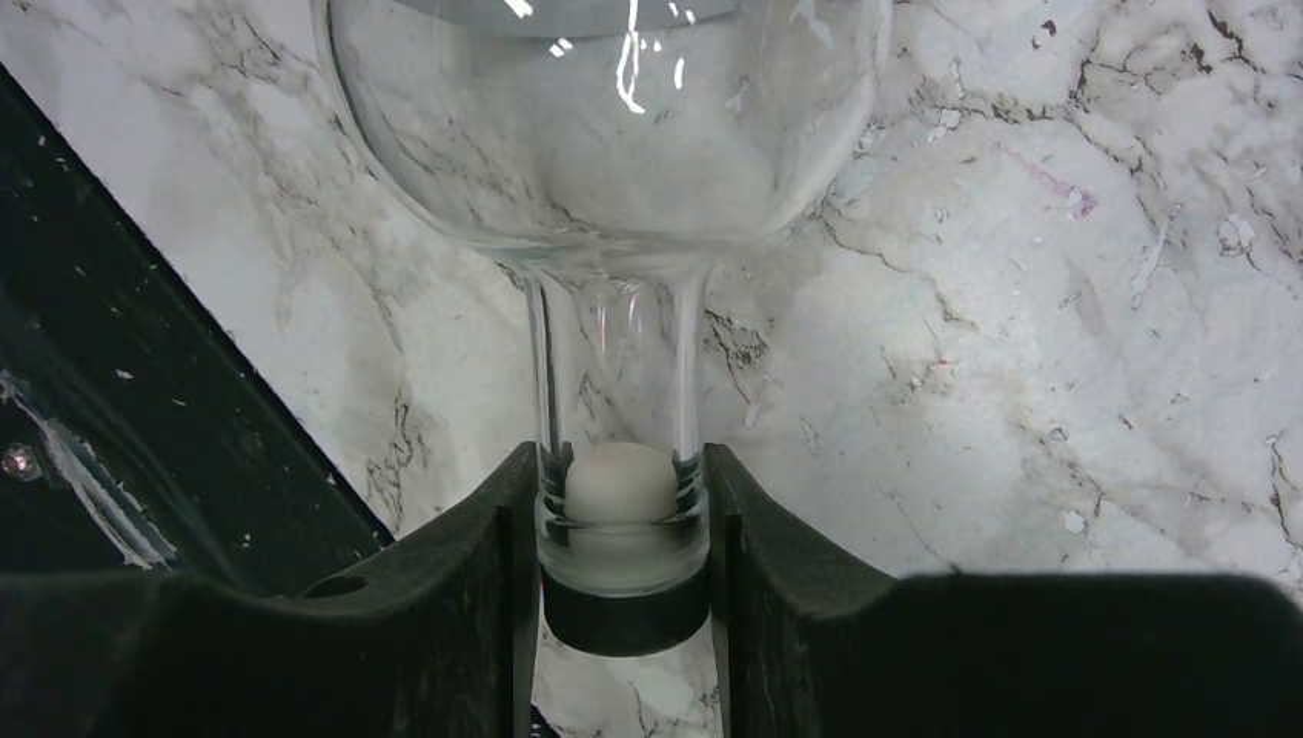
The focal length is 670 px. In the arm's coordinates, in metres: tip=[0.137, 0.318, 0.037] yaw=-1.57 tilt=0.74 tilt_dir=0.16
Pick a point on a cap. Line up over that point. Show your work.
Cap: pixel (623, 601)
Spot straight below the gripper: (631, 457)
Gap right in the picture ≈ 0.005 m
Gap up in the picture ≈ -0.015 m
Picture right, in the arm's axes = (cos(yaw), sin(yaw)) = (cos(-1.57), sin(-1.57)) = (0.001, -1.000)
Picture up, in the arm's axes = (-sin(yaw), cos(yaw)) = (1.000, 0.001)
Move = gap right · picture right + gap up · picture up = 0.005 · (0.001, -1.000) + (-0.015) · (1.000, 0.001) = (-0.015, -0.005) m
Goal = tip + move = (0.137, 0.318) + (-0.015, -0.005) = (0.122, 0.313) m
Length of the move = √((-0.015)² + (-0.005)²) = 0.016 m
Lined up already (within 0.02 m)? 0.016 < 0.02, so yes
